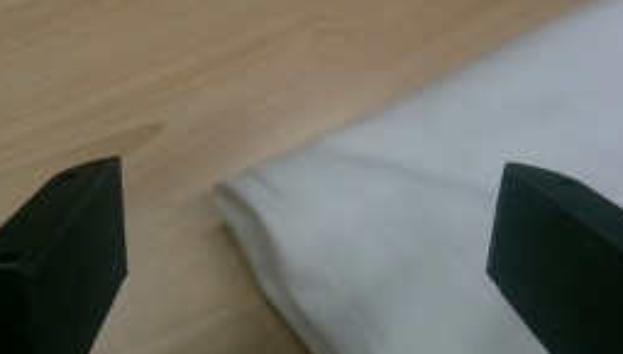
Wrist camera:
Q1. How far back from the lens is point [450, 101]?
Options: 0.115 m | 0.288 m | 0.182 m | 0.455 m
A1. 0.182 m

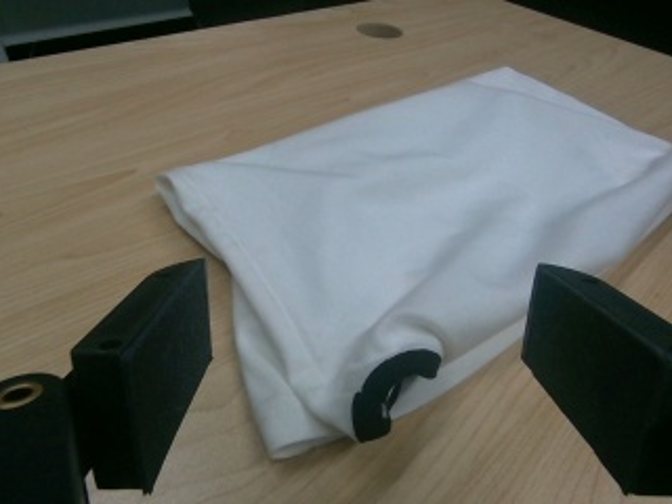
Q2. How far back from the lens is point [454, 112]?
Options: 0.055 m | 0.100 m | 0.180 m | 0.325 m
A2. 0.325 m

